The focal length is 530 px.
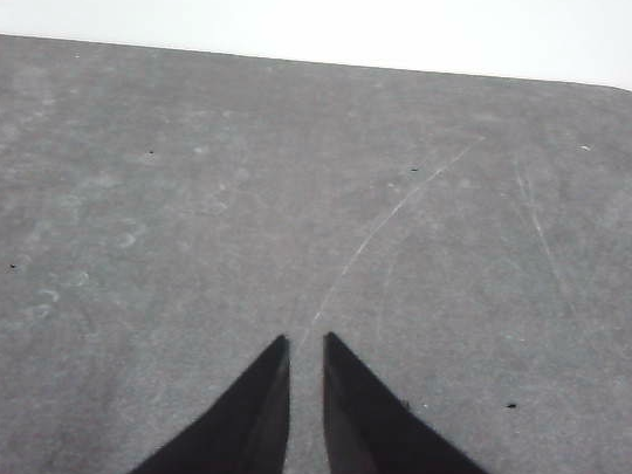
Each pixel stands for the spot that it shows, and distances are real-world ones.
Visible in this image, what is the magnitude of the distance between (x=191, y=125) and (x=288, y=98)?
0.127 m

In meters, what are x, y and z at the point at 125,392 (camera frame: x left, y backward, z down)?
(0.088, -0.244, 0.072)

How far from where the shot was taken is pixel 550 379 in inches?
11.08

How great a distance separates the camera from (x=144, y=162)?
0.421 m

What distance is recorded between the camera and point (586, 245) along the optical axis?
39.2 centimetres

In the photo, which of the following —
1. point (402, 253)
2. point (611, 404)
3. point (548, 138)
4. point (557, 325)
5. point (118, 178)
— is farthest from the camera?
point (548, 138)

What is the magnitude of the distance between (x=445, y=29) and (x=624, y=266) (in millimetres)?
397

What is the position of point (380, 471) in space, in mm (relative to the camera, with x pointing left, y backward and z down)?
(-9, -71, 31)

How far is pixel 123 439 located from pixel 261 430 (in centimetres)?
16.8

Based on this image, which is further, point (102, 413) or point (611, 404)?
point (611, 404)

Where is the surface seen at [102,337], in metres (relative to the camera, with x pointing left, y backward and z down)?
(0.109, -0.270, 0.052)

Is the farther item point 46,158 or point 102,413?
point 46,158

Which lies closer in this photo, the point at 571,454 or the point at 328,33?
the point at 571,454

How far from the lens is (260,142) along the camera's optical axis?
475 millimetres

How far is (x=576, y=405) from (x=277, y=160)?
28.4 cm

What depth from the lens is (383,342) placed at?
28.9 cm

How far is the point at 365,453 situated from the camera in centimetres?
7.7

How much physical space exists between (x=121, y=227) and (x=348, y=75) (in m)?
0.403

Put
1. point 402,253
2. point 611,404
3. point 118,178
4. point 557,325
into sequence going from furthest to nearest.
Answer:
1. point 118,178
2. point 402,253
3. point 557,325
4. point 611,404

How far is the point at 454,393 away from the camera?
10.49 inches

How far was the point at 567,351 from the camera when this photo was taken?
0.982ft

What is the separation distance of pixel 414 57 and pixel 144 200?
44.0 centimetres

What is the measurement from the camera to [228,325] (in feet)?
0.937
